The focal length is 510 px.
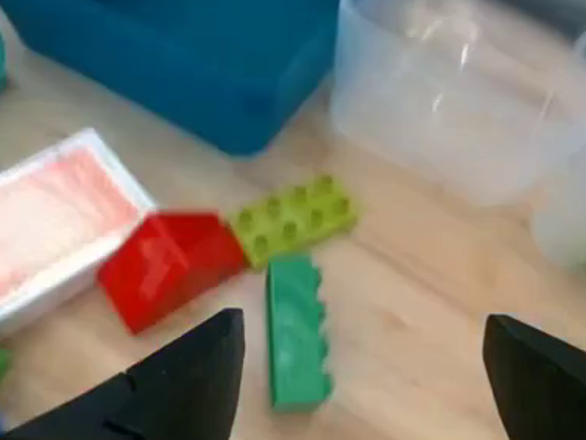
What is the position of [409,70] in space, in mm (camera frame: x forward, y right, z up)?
(327, 75, 95)

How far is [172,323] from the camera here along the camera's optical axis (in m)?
0.238

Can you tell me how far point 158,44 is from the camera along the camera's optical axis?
0.235 meters

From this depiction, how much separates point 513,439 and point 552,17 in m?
0.372

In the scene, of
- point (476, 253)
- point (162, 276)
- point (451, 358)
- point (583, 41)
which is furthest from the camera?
point (583, 41)

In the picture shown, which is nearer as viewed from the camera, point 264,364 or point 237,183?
point 264,364

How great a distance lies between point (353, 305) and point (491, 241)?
0.092 metres

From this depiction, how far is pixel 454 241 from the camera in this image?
279 millimetres

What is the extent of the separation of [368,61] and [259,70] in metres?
0.071

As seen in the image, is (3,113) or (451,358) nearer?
(451,358)

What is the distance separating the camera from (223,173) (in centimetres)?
28.3

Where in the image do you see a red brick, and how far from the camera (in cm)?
[170, 267], 21.8 cm

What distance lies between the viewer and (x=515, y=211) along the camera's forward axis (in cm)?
29.3

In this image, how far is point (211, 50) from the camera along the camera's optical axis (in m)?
0.327

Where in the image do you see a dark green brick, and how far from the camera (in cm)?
[298,337], 20.8 cm

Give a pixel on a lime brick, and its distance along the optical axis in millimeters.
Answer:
(292, 217), 262 millimeters

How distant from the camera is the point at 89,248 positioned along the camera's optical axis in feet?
0.762

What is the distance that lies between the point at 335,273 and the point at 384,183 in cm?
6.5

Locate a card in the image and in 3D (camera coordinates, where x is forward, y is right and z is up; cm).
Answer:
[30, 236], at (23.2, -11.7, -0.8)

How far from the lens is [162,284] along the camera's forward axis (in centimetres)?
21.9

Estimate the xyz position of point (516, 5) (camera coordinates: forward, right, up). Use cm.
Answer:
(37.9, 16.8, 16.0)
